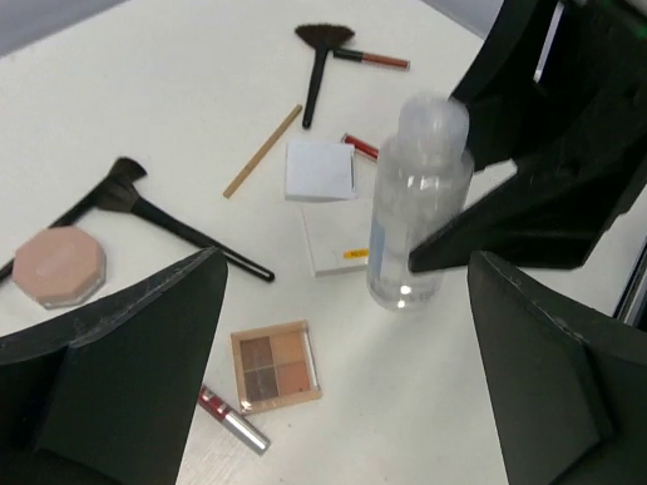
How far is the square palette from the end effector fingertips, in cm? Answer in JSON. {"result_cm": 30.1}
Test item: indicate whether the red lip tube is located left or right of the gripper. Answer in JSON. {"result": "left"}
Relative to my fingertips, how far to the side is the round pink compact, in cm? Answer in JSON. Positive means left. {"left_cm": 25.1}
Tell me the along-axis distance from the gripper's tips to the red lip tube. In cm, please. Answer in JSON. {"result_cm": 3.0}
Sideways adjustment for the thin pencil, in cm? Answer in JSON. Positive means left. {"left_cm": 10.8}
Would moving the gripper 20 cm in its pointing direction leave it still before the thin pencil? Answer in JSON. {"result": true}
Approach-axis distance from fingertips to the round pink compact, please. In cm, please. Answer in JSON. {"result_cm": 13.3}
